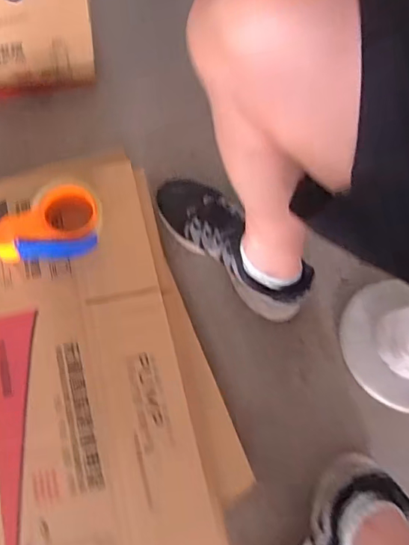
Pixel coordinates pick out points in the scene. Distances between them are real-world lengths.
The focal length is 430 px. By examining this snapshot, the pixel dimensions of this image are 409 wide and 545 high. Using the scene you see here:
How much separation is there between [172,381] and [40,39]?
1.908 feet

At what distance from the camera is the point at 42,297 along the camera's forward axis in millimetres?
583

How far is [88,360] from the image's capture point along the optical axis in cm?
58.1

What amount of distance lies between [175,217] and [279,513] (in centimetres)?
47.1

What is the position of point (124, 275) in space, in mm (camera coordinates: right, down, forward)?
(-129, 1, 622)

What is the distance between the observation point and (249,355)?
0.725 m

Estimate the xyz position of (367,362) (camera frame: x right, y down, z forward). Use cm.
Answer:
(23.3, 13.4, 76.0)

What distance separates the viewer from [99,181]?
0.632 m

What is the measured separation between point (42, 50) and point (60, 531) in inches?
28.22

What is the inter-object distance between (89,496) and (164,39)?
0.884 metres

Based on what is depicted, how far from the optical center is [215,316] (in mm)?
719

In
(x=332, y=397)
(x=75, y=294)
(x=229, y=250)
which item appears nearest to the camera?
(x=75, y=294)

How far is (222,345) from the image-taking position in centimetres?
71.3

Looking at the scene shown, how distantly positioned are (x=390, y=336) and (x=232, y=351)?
0.759 feet

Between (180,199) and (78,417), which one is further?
(180,199)

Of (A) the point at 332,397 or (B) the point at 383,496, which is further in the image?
(A) the point at 332,397

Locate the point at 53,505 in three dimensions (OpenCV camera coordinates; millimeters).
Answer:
(-197, 286, 530)

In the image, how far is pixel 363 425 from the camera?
0.764 metres

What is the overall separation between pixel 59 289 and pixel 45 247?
69 millimetres

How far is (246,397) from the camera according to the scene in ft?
2.333

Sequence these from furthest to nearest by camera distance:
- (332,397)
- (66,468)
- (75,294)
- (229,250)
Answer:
(332,397) > (229,250) > (75,294) > (66,468)

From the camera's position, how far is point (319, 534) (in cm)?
61.6

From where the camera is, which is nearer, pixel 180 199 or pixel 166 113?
pixel 180 199
